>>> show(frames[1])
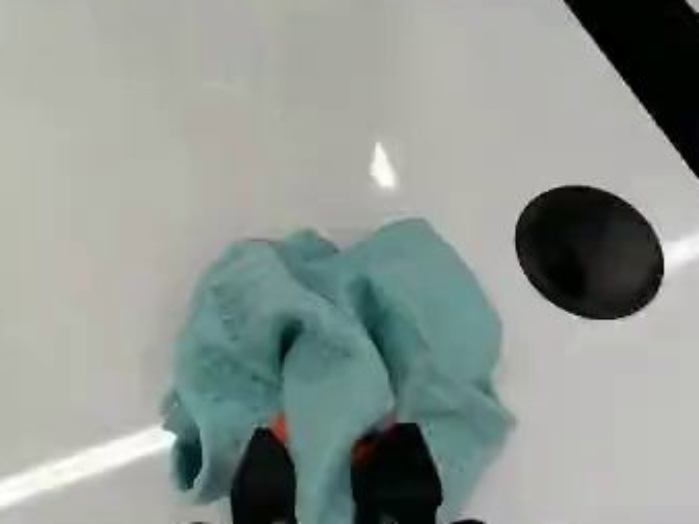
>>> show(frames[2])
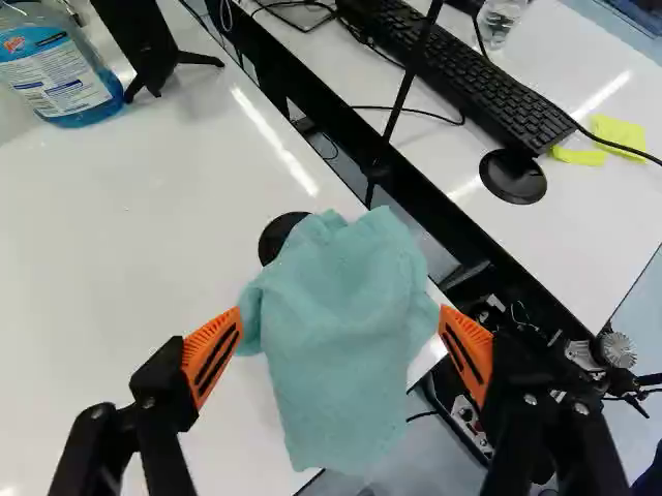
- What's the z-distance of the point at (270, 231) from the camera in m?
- 0.286 metres.
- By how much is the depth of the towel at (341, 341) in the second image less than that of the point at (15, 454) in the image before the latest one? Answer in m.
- 0.055 metres.
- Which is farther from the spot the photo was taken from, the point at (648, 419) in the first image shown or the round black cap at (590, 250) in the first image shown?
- The round black cap at (590, 250) in the first image shown.
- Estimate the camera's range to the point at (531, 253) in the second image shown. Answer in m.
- 0.287 metres.
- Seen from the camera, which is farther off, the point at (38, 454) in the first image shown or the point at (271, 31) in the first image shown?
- The point at (271, 31) in the first image shown.
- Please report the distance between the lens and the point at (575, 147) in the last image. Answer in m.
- 0.347 metres.
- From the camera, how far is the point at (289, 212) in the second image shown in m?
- 0.299 metres.
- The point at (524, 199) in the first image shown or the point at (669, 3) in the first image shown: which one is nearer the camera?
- The point at (524, 199) in the first image shown.
